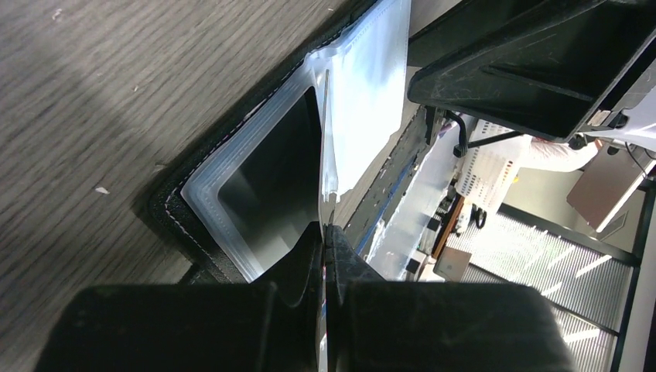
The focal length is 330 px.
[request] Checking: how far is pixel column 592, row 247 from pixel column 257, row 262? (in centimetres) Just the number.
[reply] 506.0
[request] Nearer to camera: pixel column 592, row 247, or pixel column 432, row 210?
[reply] pixel column 432, row 210
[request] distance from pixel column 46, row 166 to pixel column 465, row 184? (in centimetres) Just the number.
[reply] 84.8
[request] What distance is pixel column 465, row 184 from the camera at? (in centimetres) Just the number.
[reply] 81.7
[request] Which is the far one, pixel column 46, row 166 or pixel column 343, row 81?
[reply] pixel column 343, row 81
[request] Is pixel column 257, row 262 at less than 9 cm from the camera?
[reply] no
